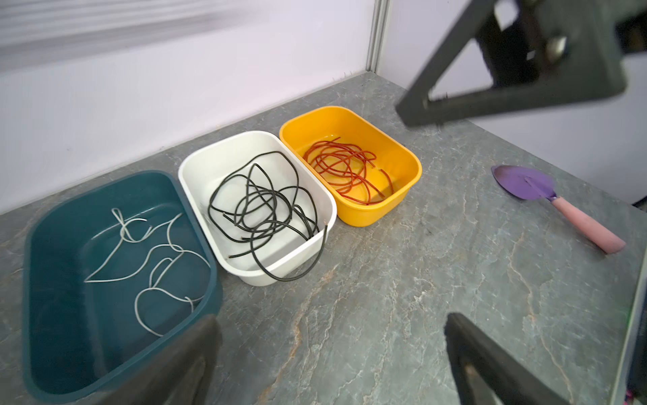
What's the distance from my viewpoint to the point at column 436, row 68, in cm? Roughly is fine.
11
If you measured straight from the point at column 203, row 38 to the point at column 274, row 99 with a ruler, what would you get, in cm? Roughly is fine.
20
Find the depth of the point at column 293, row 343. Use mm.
270
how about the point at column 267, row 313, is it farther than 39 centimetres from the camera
no
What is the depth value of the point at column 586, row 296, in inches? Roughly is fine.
12
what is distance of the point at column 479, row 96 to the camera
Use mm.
105
